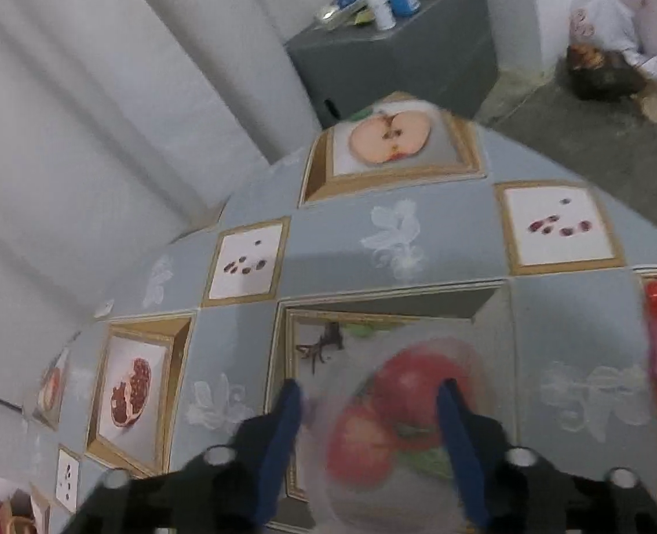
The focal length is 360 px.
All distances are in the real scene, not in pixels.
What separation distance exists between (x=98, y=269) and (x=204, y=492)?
3.273 feet

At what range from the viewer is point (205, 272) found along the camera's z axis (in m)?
0.271

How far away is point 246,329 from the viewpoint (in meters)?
0.222

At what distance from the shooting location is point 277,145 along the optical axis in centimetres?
92.6

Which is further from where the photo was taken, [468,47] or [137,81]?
[468,47]

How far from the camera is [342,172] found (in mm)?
261

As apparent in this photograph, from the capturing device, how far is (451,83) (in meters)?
0.776

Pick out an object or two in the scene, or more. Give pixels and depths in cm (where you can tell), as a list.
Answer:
- clear plastic cup (382, 436)
- bench (568, 331): 13.9 cm

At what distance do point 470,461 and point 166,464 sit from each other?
0.207m

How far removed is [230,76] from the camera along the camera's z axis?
2.452 ft

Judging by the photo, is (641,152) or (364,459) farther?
(641,152)

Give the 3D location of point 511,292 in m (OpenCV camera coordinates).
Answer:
(0.092, 0.011, 0.162)

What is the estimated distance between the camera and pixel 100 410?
0.252 metres

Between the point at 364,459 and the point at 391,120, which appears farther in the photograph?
the point at 391,120

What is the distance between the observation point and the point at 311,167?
0.922ft

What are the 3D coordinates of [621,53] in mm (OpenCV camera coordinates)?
(891, -729, 689)

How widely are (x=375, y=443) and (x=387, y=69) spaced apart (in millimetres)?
701

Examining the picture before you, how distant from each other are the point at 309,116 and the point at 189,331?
0.797 m
